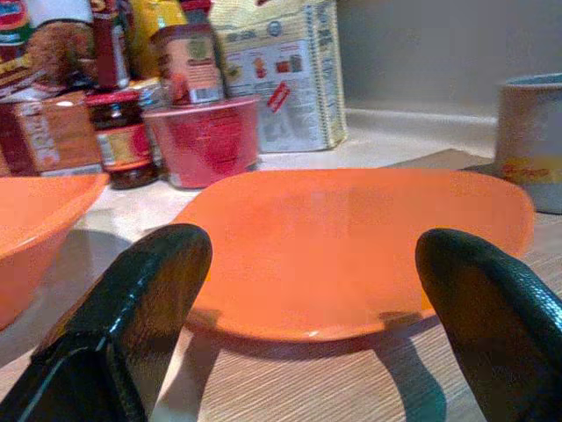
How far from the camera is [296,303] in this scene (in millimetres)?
151

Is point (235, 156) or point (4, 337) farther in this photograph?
point (235, 156)

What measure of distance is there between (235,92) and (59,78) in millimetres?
204

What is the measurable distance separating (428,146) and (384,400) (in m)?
0.36

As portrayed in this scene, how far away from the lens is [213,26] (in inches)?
17.84

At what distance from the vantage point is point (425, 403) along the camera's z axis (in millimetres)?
115

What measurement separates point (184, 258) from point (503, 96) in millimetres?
235

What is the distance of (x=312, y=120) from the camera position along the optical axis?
45.1 cm

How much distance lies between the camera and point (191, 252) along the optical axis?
0.09 m

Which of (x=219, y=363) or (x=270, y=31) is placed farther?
(x=270, y=31)

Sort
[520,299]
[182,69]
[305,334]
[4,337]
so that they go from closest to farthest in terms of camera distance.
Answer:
1. [520,299]
2. [305,334]
3. [4,337]
4. [182,69]

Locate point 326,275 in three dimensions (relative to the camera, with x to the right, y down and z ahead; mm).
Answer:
(20, 31, 173)

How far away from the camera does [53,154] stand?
1.361 ft

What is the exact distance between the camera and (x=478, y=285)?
0.07m

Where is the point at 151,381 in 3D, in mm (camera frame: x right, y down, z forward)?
(-26, 34, 70)

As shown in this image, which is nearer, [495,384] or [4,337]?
[495,384]

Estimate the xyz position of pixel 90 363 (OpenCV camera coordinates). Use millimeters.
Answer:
(-30, 23, 55)

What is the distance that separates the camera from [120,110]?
1.280ft

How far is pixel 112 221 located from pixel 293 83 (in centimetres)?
26.0

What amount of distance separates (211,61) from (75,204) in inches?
9.91

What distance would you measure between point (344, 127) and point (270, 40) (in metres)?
0.15

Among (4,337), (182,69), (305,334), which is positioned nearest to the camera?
(305,334)

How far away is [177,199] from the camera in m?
0.36
